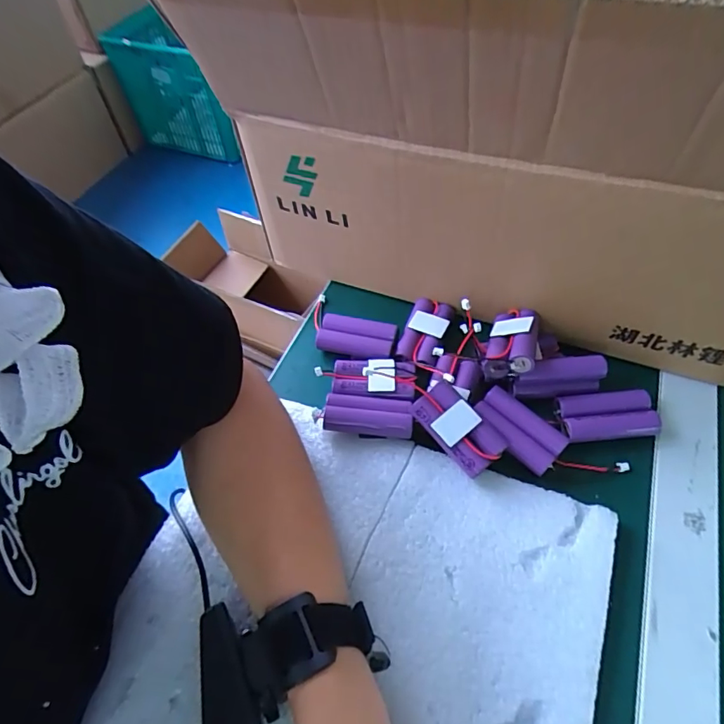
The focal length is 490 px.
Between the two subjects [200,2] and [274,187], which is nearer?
[200,2]

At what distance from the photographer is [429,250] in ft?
1.292

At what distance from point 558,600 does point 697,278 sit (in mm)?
223

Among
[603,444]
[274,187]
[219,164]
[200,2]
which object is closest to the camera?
[200,2]

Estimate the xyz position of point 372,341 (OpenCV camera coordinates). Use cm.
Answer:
(0.9, -1.8, 41.4)

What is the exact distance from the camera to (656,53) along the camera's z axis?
209 mm

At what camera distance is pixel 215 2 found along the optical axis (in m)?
0.277

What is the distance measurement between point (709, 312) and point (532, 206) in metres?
0.145

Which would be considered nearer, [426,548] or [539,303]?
[426,548]

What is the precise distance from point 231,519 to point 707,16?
32.5cm

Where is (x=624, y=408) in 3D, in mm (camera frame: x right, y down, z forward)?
(194, 34, 359)

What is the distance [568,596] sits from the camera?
0.292m

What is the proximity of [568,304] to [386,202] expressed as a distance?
0.161 m

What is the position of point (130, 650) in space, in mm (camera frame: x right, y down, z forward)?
(-135, 168, 283)

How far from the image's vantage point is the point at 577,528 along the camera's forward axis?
1.040ft

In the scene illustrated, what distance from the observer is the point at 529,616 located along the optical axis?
287 mm

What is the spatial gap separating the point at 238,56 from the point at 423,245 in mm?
182

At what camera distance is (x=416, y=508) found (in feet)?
1.082

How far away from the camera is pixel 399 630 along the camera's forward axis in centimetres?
28.9

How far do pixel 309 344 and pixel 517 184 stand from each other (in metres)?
0.211

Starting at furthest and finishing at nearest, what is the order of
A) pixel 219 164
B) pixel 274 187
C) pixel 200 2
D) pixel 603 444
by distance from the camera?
pixel 219 164 → pixel 274 187 → pixel 603 444 → pixel 200 2

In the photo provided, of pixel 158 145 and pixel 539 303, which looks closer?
pixel 539 303

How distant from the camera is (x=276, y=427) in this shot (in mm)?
321
